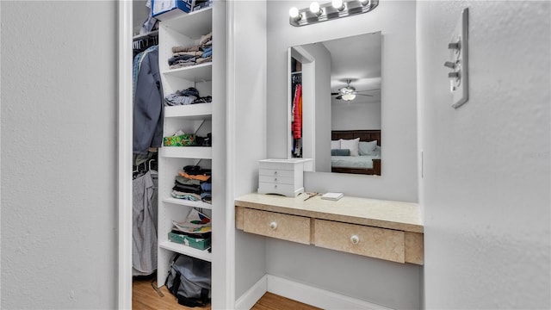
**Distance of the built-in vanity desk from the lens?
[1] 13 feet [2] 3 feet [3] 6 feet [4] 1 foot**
3

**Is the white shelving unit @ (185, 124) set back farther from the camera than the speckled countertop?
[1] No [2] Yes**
2

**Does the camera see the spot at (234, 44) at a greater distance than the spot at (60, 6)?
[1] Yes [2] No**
1

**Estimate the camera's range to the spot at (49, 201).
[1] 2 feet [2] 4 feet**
2

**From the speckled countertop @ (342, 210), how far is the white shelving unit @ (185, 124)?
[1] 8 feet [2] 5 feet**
2

